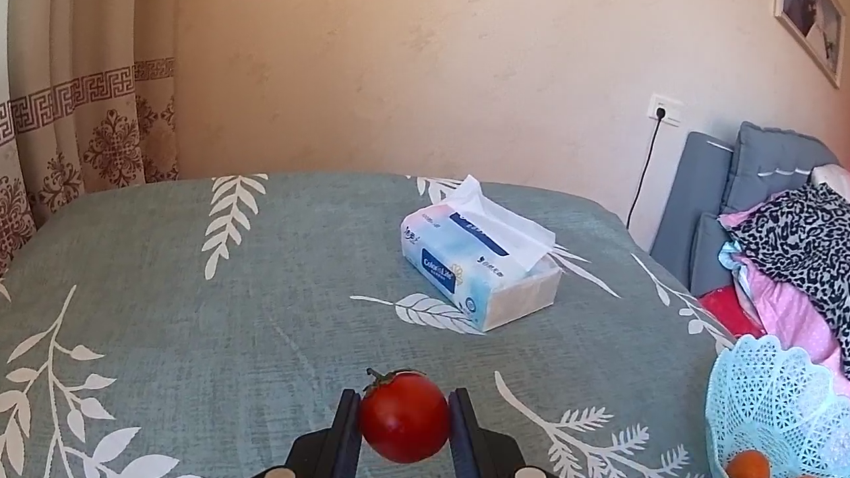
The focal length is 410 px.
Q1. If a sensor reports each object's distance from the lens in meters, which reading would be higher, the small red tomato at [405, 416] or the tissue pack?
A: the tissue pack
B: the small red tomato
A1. A

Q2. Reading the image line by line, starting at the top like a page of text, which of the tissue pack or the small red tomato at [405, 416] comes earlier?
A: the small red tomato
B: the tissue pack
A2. B

